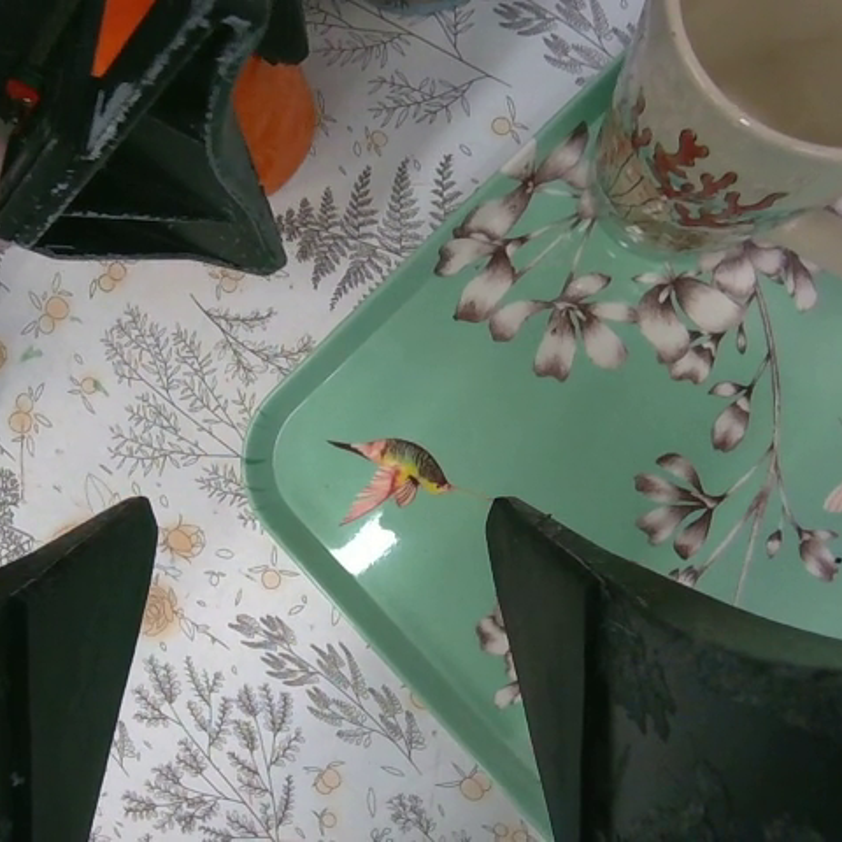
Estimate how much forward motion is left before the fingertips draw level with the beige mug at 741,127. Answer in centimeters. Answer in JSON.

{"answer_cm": 8.2}

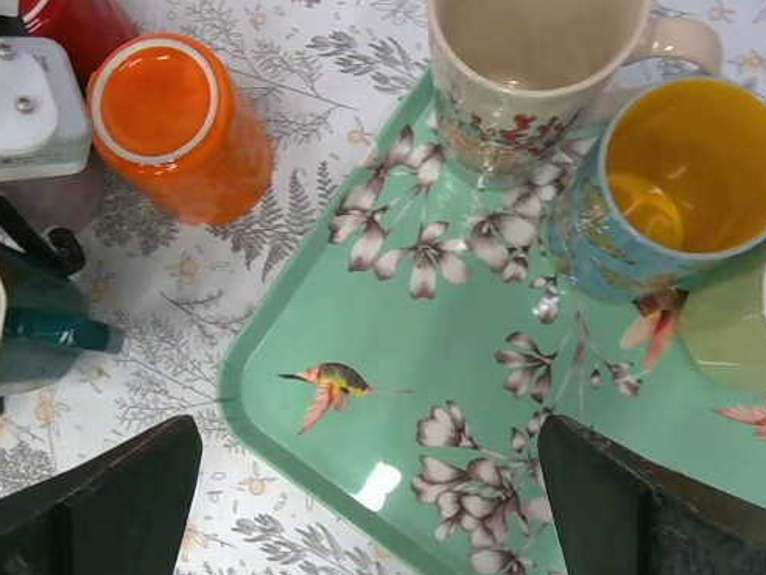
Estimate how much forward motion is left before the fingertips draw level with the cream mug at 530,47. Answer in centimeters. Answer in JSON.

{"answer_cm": 27.3}

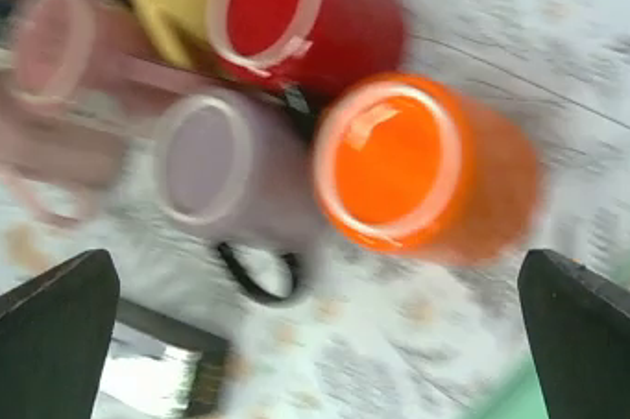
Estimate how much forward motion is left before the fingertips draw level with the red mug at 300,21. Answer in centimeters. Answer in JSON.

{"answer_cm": 21.7}

